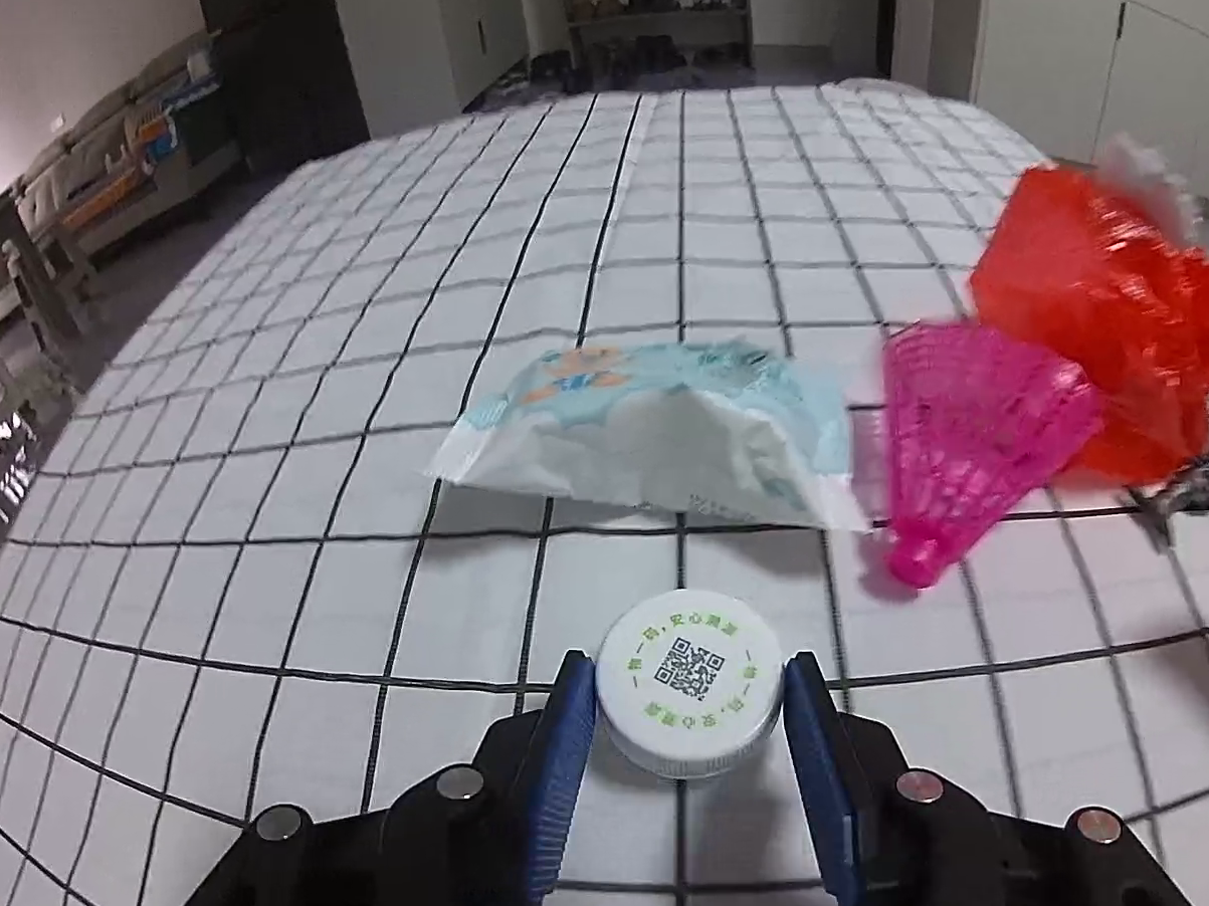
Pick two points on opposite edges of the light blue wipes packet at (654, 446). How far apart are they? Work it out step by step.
Physical size ≈ 4.4 cm
Edges: (647, 505), (668, 343)
Size in the image = sqrt((668 - 647)^2 + (505 - 343)^2) = 163 px
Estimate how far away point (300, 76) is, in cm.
170.8
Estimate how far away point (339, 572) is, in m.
0.166
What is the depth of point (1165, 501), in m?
0.159
